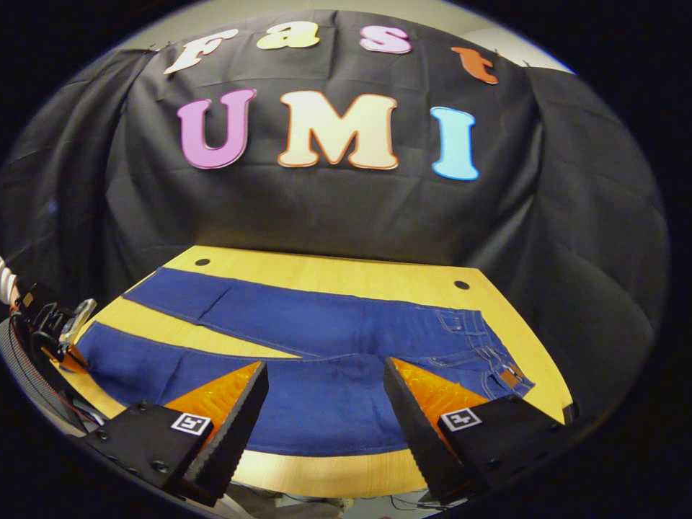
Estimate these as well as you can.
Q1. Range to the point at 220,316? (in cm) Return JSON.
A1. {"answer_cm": 44.1}

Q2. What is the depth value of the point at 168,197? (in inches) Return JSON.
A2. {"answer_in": 25.8}

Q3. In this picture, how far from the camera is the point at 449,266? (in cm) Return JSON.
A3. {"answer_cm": 81.6}

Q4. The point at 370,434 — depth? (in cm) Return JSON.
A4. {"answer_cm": 22.7}

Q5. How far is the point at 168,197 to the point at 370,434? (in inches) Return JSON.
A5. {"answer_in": 38.8}

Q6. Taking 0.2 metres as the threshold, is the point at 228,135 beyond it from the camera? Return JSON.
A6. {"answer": true}

